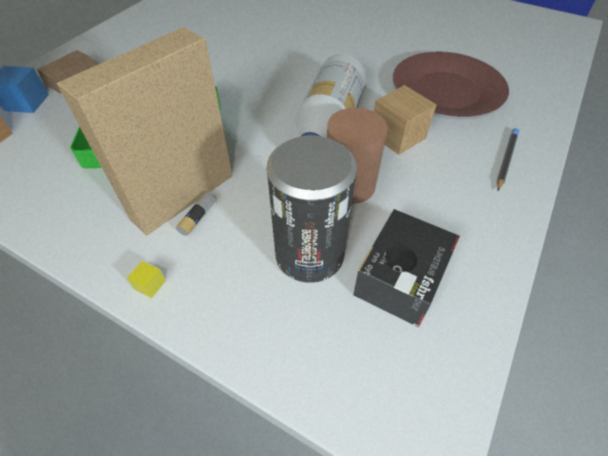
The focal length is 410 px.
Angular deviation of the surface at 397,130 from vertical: 0 deg
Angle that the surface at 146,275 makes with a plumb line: 89 deg
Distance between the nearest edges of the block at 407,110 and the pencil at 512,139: 4 in
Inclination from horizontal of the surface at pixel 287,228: 90 deg
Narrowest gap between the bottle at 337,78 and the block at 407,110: 1 in
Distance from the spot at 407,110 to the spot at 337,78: 3 in
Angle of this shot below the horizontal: 52 deg
